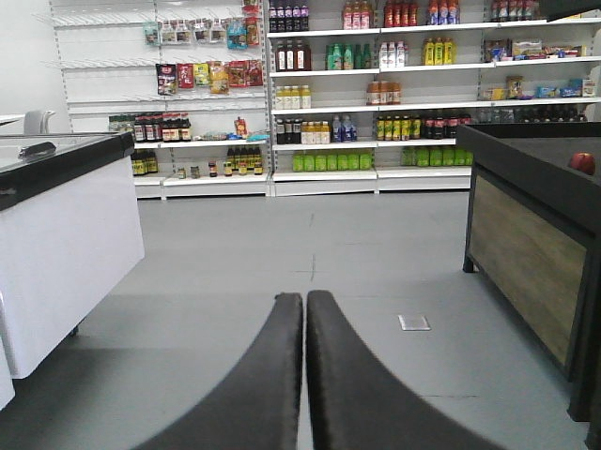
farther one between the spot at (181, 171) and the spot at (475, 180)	The spot at (181, 171).
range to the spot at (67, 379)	1.7 m.
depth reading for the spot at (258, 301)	2.2 m.
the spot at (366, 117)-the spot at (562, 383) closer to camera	The spot at (562, 383).
